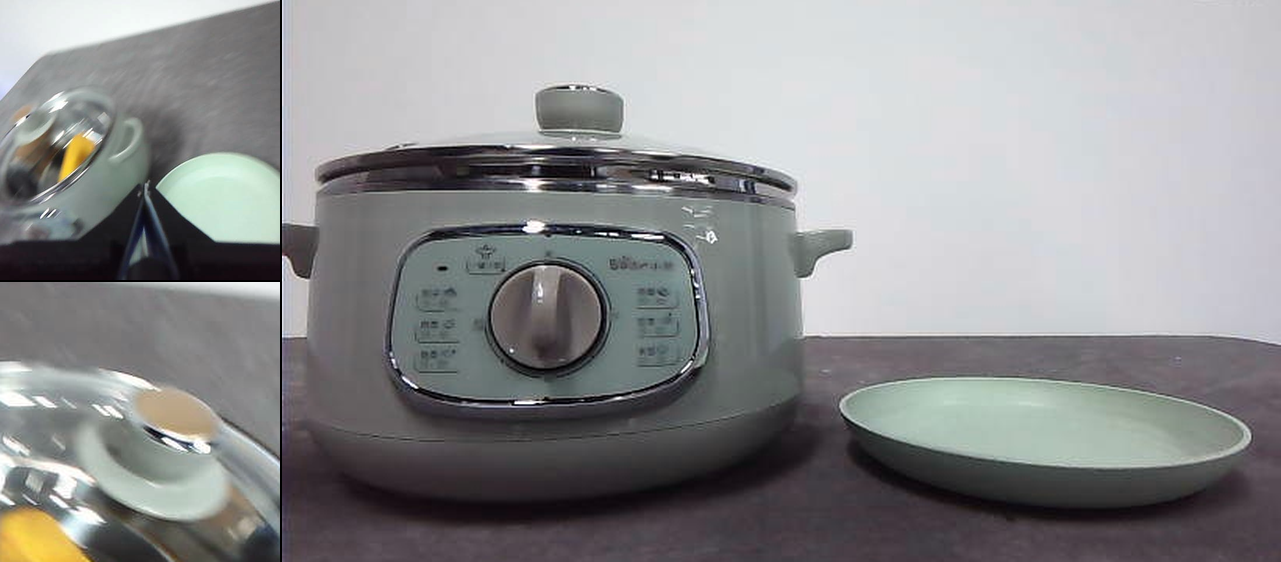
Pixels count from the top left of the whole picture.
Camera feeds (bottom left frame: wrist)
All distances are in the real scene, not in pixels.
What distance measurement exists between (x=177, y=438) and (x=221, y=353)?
0.59 metres

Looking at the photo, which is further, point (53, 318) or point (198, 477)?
point (53, 318)

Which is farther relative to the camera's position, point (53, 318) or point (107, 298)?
point (107, 298)

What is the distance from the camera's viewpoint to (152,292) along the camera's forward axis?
0.92 metres

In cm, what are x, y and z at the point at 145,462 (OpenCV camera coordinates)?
(0.2, 1.6, 25.2)

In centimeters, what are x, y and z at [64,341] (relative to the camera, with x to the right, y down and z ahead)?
(-8.3, -8.9, 70.5)

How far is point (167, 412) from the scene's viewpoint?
0.27 m

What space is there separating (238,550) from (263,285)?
0.79m

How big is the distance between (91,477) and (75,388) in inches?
4.89

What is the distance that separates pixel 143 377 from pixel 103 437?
0.44 meters

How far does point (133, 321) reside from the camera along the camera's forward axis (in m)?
0.81

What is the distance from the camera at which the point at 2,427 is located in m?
0.35

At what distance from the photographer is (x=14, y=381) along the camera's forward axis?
358mm

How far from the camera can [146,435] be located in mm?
249

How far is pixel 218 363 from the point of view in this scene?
0.80 m

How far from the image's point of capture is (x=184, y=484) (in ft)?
0.84

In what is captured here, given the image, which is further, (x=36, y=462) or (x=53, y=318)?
(x=53, y=318)

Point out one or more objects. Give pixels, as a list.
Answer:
- round glass lid [105, 557]
